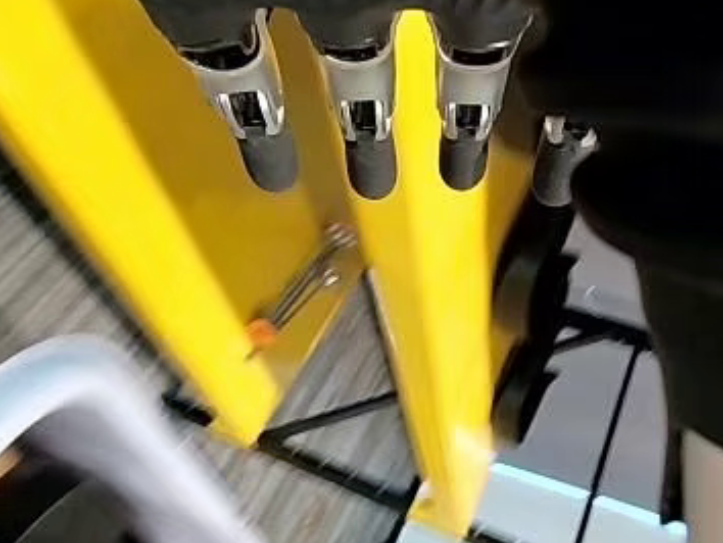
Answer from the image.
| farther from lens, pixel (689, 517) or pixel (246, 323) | pixel (246, 323) |
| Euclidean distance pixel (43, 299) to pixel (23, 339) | 5.4 centimeters |
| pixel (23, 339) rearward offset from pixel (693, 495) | 73.3 centimeters |
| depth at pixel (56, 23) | 59.9 centimeters |
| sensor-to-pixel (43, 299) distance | 81.5 centimeters |
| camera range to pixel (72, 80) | 62.1 centimeters |
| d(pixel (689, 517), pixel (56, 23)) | 65.6 centimeters |
